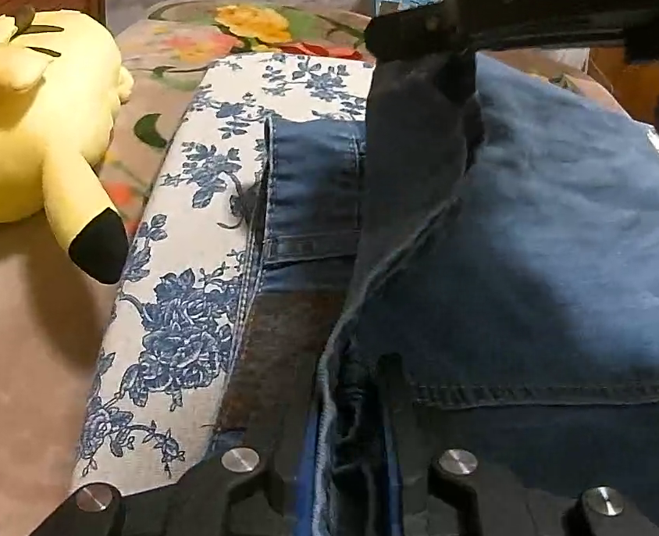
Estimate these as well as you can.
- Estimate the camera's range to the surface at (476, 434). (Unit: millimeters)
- 148 millimeters
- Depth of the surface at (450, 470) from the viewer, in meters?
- 0.075 meters
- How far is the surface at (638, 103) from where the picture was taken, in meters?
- 1.637 meters
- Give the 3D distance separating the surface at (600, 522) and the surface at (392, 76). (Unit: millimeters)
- 170 millimeters
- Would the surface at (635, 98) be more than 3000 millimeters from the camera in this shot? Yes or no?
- no
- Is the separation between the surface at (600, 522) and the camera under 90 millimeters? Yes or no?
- yes
